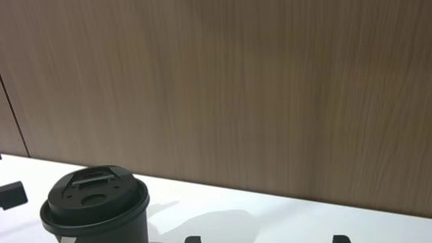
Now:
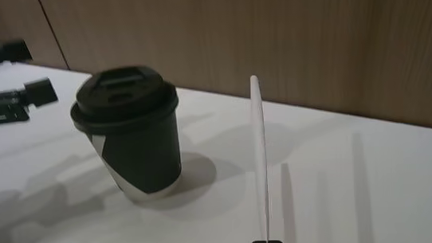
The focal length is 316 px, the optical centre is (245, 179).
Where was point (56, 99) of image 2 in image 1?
[26, 201]
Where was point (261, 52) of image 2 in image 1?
[223, 146]
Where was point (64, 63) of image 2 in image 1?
[25, 150]
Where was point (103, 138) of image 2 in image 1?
[73, 239]
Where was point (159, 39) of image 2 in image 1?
[126, 132]
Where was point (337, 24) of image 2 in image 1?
[289, 125]
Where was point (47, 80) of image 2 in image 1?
[19, 182]
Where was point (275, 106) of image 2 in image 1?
[237, 193]
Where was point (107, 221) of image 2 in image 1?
out of view
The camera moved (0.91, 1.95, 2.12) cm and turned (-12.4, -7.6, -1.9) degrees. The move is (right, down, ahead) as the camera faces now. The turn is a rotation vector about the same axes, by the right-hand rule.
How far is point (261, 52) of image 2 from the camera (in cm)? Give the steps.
In image 1: (223, 146)
Lens distortion: small
Corrected for the turn = (223, 146) rotated by (12.4, 7.6, 1.9) degrees = (267, 74)
Shift in y = 74 − 52 = 22 px
Pixels from centre = 74 − 179 = -105 px
Depth = (focal length × move down − pixels from centre × move ahead) / shift = (316 × 1.95 − (-105) × 2.12) / 22 = (616.2 − (-222.6)) / 22 = 838.8 / 22 = 38.1 cm
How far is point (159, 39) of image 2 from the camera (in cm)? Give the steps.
In image 1: (126, 132)
Lens distortion: small
Corrected for the turn = (126, 132) rotated by (12.4, 7.6, 1.9) degrees = (169, 59)
Shift in y = 59 − 39 = 20 px
Pixels from centre = 59 − 179 = -120 px
Depth = (focal length × move down − pixels from centre × move ahead) / shift = (316 × 1.95 − (-120) × 2.12) / 20 = (616.2 − (-254.4)) / 20 = 870.6 / 20 = 43.5 cm
